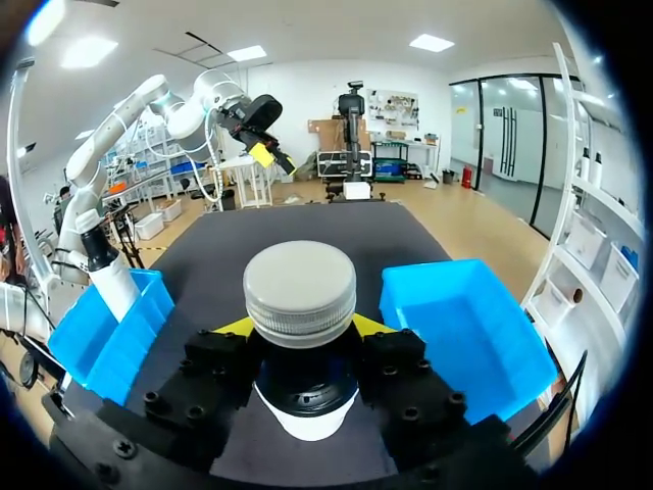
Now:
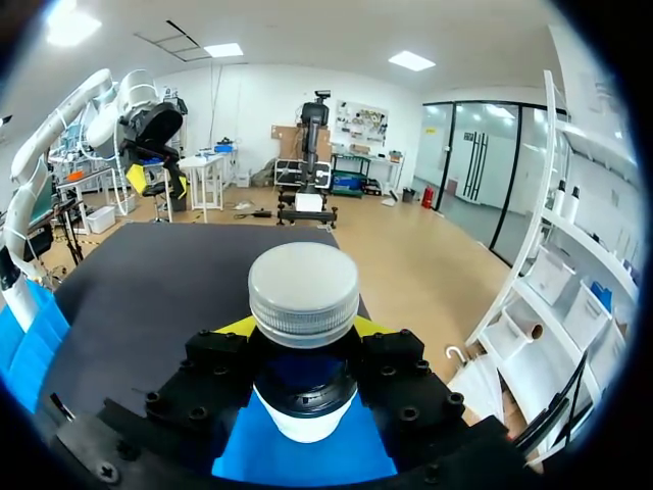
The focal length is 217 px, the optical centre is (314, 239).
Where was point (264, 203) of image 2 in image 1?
[312, 195]
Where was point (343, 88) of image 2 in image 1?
[371, 76]
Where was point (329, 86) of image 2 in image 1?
[359, 76]
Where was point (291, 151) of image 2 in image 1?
[334, 143]
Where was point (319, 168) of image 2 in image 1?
[362, 157]
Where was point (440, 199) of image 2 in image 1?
[478, 178]
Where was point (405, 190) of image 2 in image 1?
[444, 172]
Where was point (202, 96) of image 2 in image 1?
hidden
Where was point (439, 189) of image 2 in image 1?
[476, 168]
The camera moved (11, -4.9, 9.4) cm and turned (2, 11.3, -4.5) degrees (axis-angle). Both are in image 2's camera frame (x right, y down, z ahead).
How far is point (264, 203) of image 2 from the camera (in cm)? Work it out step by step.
Same point in image 1: (312, 195)
Lens distortion: small
With the camera's turn undone = (312, 195) rotated by (-2, -11.3, 4.5) degrees = (272, 200)
Shift in x = 272 - 264 = 8 px, too small to triangulate
Depth by eye ≈ 301.7 cm
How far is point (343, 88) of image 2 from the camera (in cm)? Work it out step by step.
Same point in image 1: (371, 76)
Lens distortion: too large to triangulate
Depth by eye ≈ 349.4 cm
